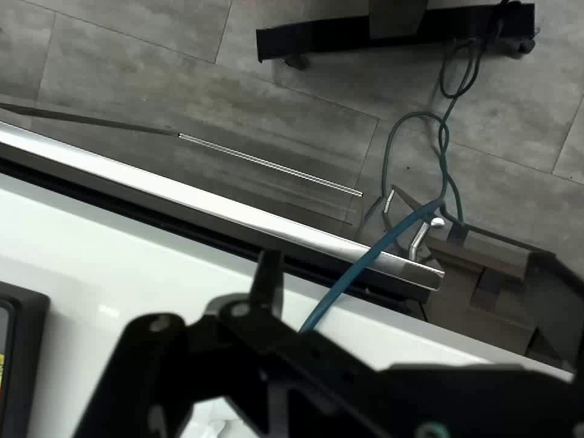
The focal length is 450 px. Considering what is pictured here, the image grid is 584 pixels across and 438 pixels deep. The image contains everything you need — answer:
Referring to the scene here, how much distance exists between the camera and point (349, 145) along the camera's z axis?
1204 millimetres

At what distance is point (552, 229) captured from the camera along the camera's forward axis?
1175mm

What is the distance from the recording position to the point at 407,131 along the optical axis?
1177mm

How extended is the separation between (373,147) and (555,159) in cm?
48.1

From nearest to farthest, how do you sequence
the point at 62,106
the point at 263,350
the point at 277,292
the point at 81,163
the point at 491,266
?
the point at 263,350 → the point at 277,292 → the point at 81,163 → the point at 491,266 → the point at 62,106

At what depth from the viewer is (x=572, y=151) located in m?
1.142

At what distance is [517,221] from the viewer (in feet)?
3.885

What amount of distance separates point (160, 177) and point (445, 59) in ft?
3.213

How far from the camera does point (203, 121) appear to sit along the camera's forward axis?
4.124 ft

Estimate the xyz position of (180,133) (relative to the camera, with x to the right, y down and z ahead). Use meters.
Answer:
(-0.310, -0.240, 1.272)

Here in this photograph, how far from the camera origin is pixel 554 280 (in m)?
0.135

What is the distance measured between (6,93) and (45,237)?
1215 mm

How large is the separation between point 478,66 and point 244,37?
617 mm

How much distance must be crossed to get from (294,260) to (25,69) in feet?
4.214

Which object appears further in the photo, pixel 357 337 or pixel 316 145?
pixel 316 145

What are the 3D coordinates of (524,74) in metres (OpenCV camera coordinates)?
(0.605, -0.376, 1.131)

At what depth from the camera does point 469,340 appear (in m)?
0.349

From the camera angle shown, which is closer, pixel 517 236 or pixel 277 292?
pixel 277 292

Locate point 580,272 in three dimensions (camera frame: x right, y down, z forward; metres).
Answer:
(0.788, 0.148, 1.180)

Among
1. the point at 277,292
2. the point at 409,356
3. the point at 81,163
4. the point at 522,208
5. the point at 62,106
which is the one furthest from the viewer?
the point at 62,106

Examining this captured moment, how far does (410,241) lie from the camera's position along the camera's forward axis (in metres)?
0.454

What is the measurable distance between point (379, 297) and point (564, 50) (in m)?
1.063

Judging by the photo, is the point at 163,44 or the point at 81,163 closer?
the point at 81,163
